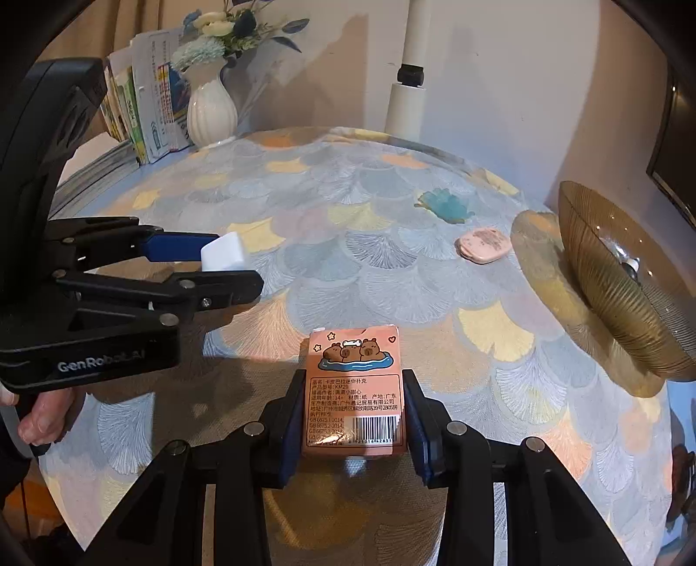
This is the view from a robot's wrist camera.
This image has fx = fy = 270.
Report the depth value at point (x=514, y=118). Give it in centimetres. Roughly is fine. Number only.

26

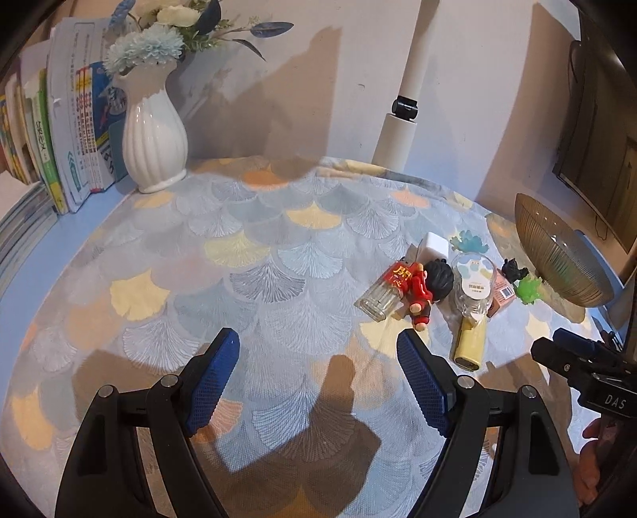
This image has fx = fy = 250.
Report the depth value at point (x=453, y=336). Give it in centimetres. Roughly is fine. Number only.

16

